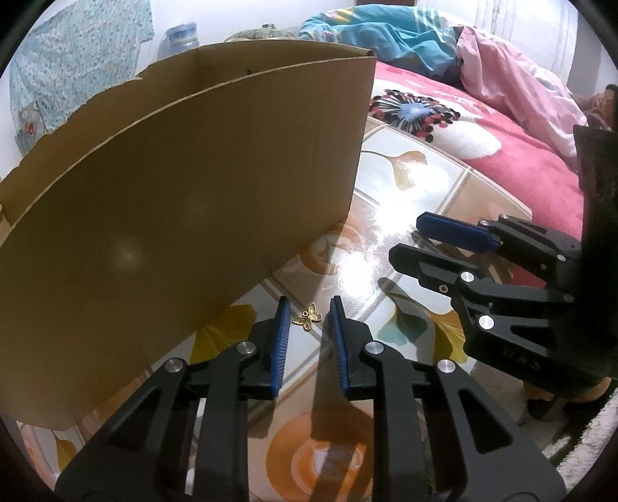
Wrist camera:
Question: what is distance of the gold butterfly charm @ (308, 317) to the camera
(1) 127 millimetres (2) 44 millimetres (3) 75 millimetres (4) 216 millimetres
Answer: (1) 127 millimetres

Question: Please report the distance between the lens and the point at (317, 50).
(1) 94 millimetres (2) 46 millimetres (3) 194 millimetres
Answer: (1) 94 millimetres

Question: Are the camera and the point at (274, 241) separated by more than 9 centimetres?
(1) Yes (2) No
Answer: (1) Yes

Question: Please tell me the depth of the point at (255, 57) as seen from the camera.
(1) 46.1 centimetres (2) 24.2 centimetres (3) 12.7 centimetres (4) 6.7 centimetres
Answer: (3) 12.7 centimetres

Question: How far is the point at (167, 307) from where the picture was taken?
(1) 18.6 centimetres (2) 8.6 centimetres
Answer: (2) 8.6 centimetres

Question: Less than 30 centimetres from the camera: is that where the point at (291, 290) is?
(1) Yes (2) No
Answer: (1) Yes

